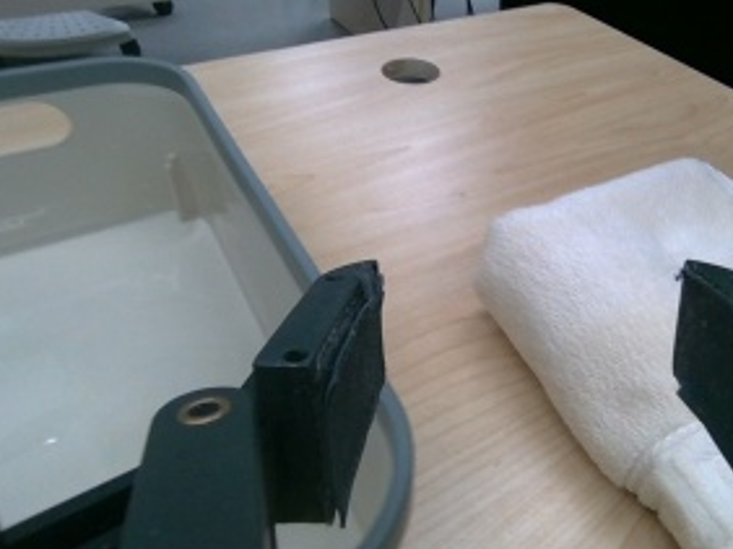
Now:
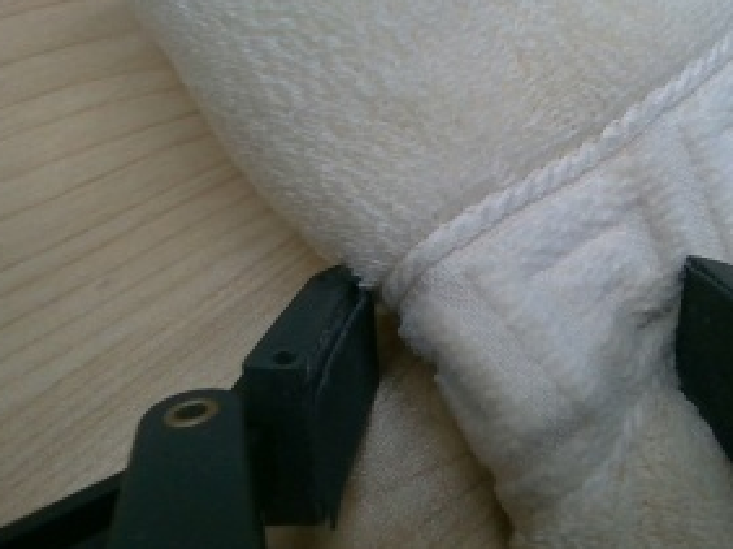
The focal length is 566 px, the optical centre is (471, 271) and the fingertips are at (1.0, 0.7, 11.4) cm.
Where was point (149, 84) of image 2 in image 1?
[500, 364]
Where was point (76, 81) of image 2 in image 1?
[468, 362]
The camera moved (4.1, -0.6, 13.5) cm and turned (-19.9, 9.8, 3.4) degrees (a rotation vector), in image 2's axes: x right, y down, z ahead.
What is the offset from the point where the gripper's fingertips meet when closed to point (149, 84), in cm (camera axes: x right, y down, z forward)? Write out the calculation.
In image 1: (500, 364)
Lens distortion: small
Without the rotation = (500, 364) rotated by (19.9, -9.8, -3.4) degrees = (401, 166)
Parallax in x = 401 - 149 = 252 px
Pixels from centre = 401 - 471 = -70 px
Depth = (focal length × move right - pixels from centre × move ahead) / parallax = (566 × 4.1 - (-70) × 13.5) / 252 = (2320.6 - (-945)) / 252 = 3265.6 / 252 = 13.0 cm
Right of the camera = (x - centre x) × depth / focal length = (149 - 471) × 13.0 / 566 = -7.4 cm
Down from the camera = (y - centre y) × depth / focal length = (84 - 271) × 13.0 / 566 = -4.3 cm
From the fingertips = (right, down, depth) - fingertips = (-7.4, -4.3, 13.0) - (1.0, 0.7, 11.4) = (-8.4, -5.0, 1.6) cm
If I closed now, would that point be between the fingertips? no
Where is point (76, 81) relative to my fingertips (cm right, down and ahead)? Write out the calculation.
In image 1: (468, 362)
Lens distortion: small
Without the rotation = (468, 362) rotated by (19.9, -9.8, -3.4) degrees = (369, 166)
Parallax in x = 369 - 76 = 293 px
Pixels from centre = 369 - 471 = -102 px
Depth = (focal length × move right - pixels from centre × move ahead) / parallax = (566 × 4.1 - (-102) × 13.5) / 293 = (2320.6 - (-1377)) / 293 = 3697.6 / 293 = 12.6 cm
Right of the camera = (x - centre x) × depth / focal length = (76 - 471) × 12.6 / 566 = -8.8 cm
Down from the camera = (y - centre y) × depth / focal length = (81 - 271) × 12.6 / 566 = -4.2 cm
From the fingertips = (right, down, depth) - fingertips = (-8.8, -4.2, 12.6) - (1.0, 0.7, 11.4) = (-9.8, -4.9, 1.2) cm
If I closed now, would that point be between the fingertips? no
